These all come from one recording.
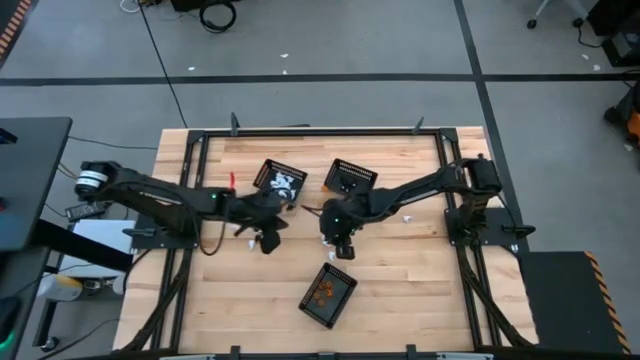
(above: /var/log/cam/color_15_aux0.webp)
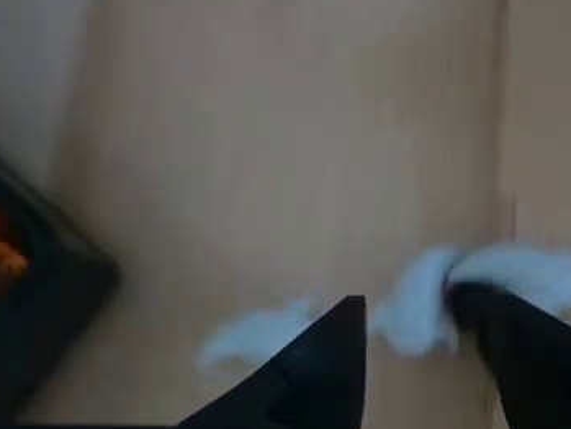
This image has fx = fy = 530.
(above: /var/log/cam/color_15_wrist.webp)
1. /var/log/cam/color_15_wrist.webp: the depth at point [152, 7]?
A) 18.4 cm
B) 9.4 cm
A) 18.4 cm
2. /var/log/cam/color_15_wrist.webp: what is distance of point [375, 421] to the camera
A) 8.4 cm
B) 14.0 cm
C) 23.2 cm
B) 14.0 cm
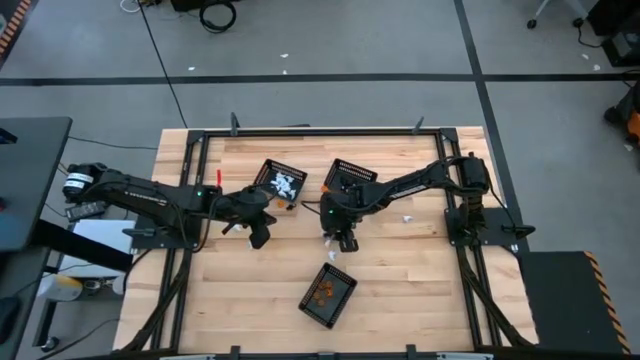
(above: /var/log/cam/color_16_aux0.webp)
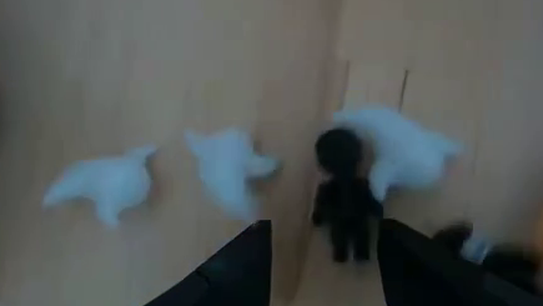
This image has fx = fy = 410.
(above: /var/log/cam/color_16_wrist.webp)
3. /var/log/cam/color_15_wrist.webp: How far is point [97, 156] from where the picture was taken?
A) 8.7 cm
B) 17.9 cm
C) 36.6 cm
B) 17.9 cm
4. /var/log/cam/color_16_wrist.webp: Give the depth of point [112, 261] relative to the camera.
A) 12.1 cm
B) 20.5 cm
A) 12.1 cm
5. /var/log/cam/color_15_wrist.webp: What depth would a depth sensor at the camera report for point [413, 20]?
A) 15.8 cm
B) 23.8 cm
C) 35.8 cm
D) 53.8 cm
A) 15.8 cm
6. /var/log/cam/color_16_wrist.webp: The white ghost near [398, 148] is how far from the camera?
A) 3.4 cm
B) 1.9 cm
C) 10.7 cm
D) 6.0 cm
C) 10.7 cm
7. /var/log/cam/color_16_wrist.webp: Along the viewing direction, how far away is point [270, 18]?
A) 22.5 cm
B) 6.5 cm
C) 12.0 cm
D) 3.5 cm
C) 12.0 cm
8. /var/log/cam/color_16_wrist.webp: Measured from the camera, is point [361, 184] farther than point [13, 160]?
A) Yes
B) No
B) No
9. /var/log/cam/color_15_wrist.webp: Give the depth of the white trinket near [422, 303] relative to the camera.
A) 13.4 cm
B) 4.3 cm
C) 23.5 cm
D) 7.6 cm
A) 13.4 cm
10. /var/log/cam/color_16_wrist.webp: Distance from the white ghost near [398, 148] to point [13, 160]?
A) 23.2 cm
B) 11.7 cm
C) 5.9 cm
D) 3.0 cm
B) 11.7 cm
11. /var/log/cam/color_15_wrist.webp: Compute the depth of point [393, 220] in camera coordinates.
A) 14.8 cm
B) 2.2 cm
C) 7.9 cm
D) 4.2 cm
A) 14.8 cm
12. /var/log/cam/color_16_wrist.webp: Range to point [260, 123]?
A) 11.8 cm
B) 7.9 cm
A) 11.8 cm
